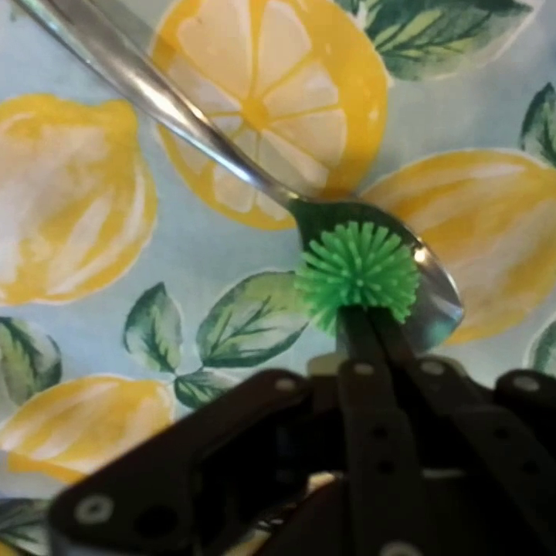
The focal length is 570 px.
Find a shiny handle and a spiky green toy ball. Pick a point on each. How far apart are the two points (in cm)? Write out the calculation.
Shiny handle: pixel (80, 32), depth ≈ 17.0 cm
Spiky green toy ball: pixel (358, 271), depth ≈ 16.9 cm
Gap in the image plane ≈ 11.0 cm
Depth gap = 17.0 - 16.9 = 0.1 cm
Total distance = sqrt(gap in the image plane^2 + depth gap^2) = sqrt(11.0^2 + 0.1^2) = 11.0 cm
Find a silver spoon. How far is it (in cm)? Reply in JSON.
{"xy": [434, 317], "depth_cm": 18.3}
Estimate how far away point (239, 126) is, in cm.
18.4
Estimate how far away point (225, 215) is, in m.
0.197
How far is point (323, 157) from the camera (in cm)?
18.9
